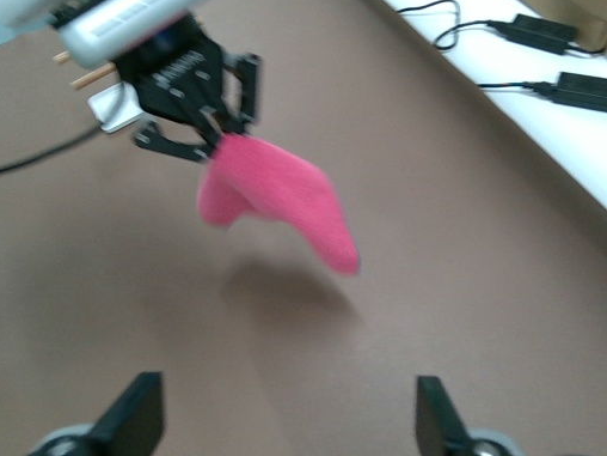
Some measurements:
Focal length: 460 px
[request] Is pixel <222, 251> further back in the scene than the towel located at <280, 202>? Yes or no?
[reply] yes
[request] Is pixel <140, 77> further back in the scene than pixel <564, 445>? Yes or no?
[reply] no
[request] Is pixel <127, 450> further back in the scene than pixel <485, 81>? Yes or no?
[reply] no
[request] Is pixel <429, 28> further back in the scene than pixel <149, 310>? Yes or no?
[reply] yes
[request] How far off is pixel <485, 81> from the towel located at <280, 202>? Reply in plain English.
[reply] roughly 21.3 in
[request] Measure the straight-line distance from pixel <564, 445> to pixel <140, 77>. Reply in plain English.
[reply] Roughly 22.6 in in a straight line.
